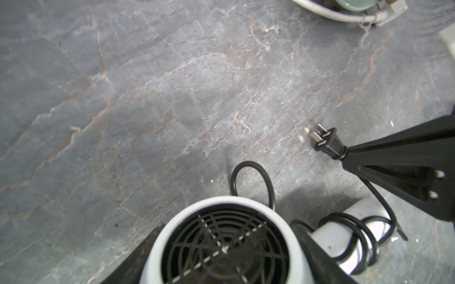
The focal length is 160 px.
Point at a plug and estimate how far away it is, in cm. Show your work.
Location: (329, 144)
Endpoints: (324, 152), (336, 128)
Apparent size = √((336 − 324)² + (152 − 128)²) = 27 px
Physical size ≈ 2.8 cm
Depth = focal length × physical size ÷ apparent size = 160 × 2.8 ÷ 27 = 16.6 cm
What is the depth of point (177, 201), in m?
0.13
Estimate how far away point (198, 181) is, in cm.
13.8
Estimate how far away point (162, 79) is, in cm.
13.4
